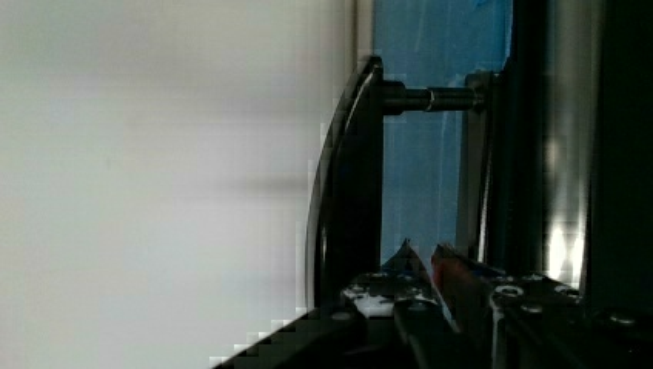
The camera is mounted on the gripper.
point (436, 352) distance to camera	8 cm.
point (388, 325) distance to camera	11 cm.
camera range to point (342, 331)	10 cm.
